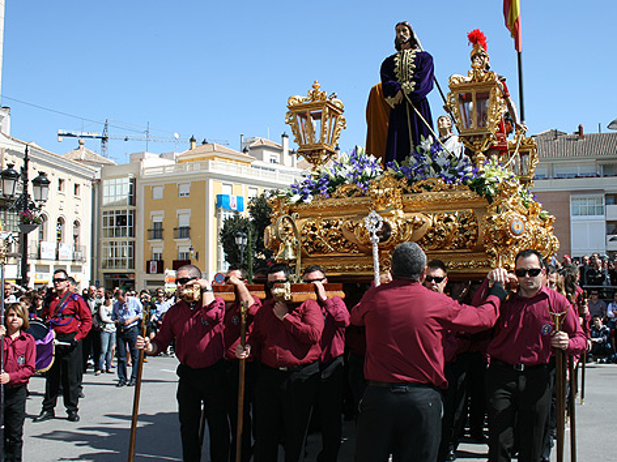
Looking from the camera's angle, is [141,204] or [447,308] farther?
[141,204]

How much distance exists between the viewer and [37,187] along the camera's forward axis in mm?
14204

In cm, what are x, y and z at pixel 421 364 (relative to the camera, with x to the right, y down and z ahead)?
(69, 82, 421)

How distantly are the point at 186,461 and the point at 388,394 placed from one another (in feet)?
9.53

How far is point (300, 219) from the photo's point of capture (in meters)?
7.87

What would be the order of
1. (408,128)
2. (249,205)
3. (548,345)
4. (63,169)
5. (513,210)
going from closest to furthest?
(548,345), (513,210), (408,128), (63,169), (249,205)

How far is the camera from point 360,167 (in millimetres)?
7643

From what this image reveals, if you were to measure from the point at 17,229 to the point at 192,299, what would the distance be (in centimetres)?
1184

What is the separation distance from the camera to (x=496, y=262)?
6.69m

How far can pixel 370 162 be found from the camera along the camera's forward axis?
7686 millimetres

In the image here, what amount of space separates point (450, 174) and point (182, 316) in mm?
3047

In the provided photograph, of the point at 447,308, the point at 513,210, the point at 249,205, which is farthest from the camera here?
the point at 249,205

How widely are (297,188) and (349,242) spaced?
0.97 metres

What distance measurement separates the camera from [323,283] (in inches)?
253

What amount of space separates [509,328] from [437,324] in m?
1.19

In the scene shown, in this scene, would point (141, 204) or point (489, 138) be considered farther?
point (141, 204)

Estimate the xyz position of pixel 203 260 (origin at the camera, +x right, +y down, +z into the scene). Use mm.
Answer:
(-7434, 2074, 49089)

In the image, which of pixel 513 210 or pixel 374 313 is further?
pixel 513 210

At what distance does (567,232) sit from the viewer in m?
47.0

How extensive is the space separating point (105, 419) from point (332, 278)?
13.9 feet

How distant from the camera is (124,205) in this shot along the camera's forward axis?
176 ft

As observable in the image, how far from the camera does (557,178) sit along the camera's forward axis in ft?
160

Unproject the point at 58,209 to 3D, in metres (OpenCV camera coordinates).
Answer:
(-13.97, -1.21, 38.94)
